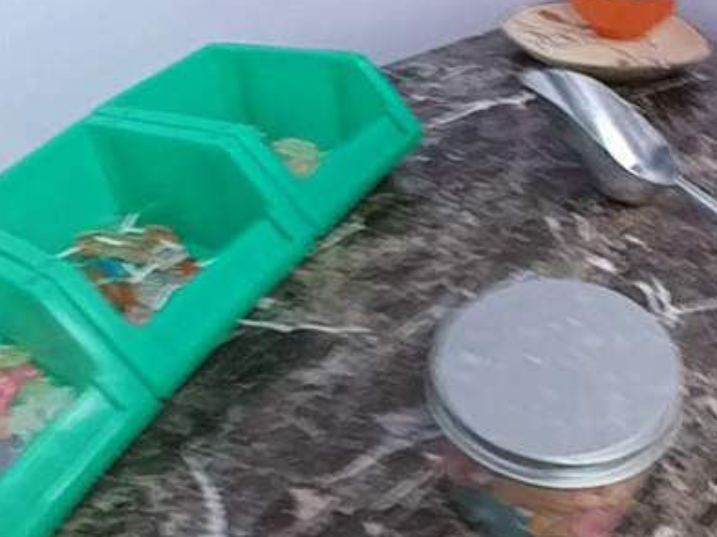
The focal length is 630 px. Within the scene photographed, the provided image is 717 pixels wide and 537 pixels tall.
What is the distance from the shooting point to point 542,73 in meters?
0.374

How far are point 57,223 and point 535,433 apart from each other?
1.074ft

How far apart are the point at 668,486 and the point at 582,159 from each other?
0.205 metres

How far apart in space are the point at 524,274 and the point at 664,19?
0.377 m

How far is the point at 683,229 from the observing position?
33.9 cm

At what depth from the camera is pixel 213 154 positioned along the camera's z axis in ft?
1.055

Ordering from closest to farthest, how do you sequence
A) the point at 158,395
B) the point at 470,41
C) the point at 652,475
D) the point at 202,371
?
1. the point at 652,475
2. the point at 158,395
3. the point at 202,371
4. the point at 470,41

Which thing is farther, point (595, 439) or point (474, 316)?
point (474, 316)

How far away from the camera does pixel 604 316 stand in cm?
20.8

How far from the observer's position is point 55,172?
1.198 ft

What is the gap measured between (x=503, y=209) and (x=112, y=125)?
0.813 ft

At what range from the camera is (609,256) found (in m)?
0.328

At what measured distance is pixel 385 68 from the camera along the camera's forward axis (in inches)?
22.66

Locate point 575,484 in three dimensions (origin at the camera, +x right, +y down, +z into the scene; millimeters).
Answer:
(63, 64, 170)

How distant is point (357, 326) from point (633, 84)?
35.2 centimetres

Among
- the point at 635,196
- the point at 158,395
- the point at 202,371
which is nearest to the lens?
the point at 158,395

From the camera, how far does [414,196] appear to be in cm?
39.9

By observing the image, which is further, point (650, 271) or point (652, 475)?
point (650, 271)

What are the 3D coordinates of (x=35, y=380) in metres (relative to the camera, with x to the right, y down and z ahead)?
(-0.176, 0.059, 0.307)

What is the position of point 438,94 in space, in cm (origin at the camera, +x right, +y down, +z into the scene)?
(6.6, -14.8, 51.4)

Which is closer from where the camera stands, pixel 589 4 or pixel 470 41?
pixel 589 4

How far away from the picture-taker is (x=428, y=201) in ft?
1.287

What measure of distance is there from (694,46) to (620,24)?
2.95 inches
